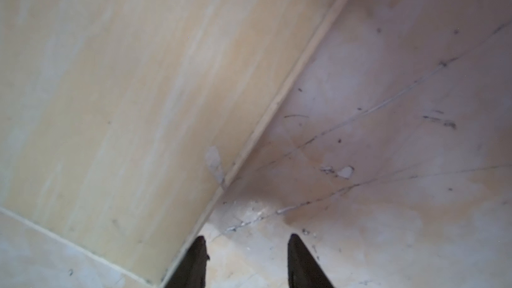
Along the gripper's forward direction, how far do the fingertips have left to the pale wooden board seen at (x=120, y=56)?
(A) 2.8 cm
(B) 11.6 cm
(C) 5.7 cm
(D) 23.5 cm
(A)
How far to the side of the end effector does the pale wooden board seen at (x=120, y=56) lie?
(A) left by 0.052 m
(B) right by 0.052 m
(A)
